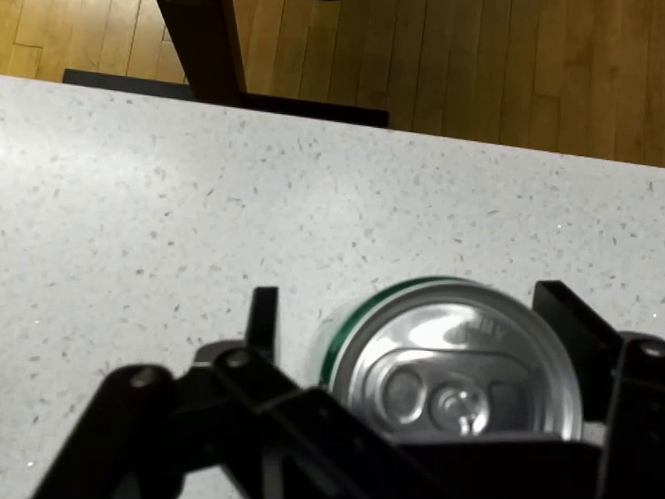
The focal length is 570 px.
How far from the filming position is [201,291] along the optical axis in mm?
228

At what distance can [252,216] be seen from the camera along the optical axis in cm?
23.5

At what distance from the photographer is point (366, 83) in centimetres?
114.6

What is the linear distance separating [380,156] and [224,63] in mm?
653

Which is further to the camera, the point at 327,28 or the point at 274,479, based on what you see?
the point at 327,28

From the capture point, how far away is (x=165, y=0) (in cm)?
67.3

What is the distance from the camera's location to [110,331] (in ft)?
0.725

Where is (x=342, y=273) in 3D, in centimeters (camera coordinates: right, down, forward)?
(0.4, 1.0, 23.6)

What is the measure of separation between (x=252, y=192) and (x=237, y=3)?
1.046m

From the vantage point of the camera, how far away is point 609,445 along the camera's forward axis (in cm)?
8.9

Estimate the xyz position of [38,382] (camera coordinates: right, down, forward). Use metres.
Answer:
(-0.114, 0.051, 0.215)

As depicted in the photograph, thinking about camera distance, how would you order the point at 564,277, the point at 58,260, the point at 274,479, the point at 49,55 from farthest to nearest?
1. the point at 49,55
2. the point at 564,277
3. the point at 58,260
4. the point at 274,479

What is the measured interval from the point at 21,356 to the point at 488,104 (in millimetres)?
1088

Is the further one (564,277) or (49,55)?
(49,55)

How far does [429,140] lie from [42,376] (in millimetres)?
184

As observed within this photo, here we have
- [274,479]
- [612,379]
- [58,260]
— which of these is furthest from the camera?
[58,260]

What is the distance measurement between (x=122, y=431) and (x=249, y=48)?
3.735 feet

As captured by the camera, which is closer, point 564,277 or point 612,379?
point 612,379

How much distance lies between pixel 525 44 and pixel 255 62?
547mm

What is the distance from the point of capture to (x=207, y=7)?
68.7cm

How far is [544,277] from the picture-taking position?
246 mm

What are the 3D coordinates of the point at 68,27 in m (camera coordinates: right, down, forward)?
(-0.532, -0.446, 1.128)

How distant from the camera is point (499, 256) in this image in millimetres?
245
